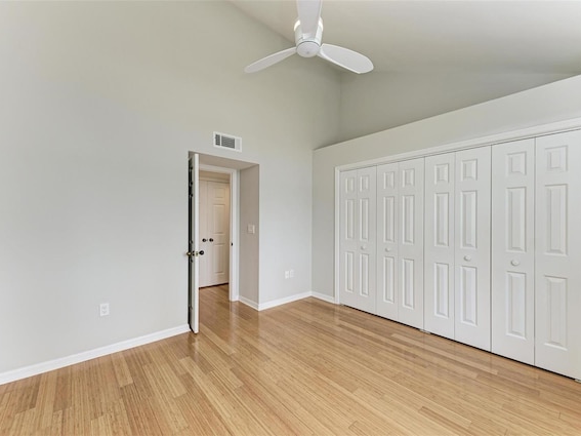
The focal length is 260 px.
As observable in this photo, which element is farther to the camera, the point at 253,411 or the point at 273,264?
the point at 273,264

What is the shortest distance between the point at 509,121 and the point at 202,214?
4.51 m

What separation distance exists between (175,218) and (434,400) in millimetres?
2912

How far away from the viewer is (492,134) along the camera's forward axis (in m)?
2.46

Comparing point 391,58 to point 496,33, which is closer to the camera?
point 496,33

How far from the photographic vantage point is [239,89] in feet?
11.3

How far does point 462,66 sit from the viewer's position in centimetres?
311

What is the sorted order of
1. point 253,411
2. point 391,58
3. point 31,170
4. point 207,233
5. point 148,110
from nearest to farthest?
point 253,411 → point 31,170 → point 148,110 → point 391,58 → point 207,233

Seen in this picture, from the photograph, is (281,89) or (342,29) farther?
(281,89)

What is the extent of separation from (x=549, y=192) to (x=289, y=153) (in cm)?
298

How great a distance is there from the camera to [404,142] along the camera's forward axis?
3.12 metres

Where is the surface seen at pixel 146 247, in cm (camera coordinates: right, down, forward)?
(-154, 32, 274)

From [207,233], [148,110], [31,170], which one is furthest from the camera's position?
[207,233]

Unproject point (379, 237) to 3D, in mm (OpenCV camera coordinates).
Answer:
(1178, 259, 3402)

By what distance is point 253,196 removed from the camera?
3.80 meters

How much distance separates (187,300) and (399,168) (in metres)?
3.01

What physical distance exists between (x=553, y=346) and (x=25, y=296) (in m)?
4.43

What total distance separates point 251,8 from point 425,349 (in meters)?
4.51

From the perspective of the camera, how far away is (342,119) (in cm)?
471

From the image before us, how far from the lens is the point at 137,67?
2.68 m

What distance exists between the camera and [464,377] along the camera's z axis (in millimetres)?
2132

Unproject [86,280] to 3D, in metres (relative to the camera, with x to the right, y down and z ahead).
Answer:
(-1.90, 0.58, 2.40)

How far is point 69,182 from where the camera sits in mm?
2318
